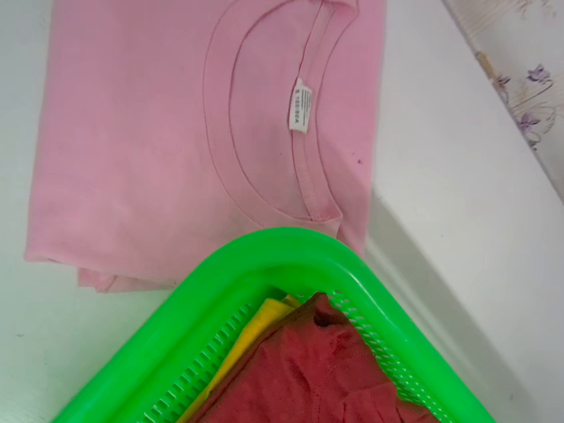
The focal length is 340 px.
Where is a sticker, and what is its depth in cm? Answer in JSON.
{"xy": [298, 118], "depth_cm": 25.9}
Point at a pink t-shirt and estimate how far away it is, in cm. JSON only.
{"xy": [175, 163], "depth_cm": 22.5}
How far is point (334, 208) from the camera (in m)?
0.263
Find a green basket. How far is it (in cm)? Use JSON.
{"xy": [171, 379], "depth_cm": 18.7}
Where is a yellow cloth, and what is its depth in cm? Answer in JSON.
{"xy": [275, 310], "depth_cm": 22.5}
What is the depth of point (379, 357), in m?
0.224
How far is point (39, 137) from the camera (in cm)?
20.1
